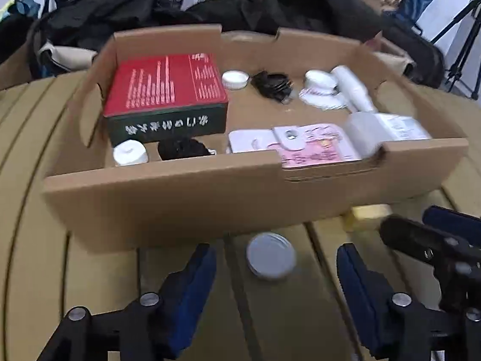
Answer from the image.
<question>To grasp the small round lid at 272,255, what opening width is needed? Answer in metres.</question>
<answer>0.032 m or so.</answer>
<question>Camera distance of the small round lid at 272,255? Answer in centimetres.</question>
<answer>Roughly 15.9 cm from the viewpoint.</answer>
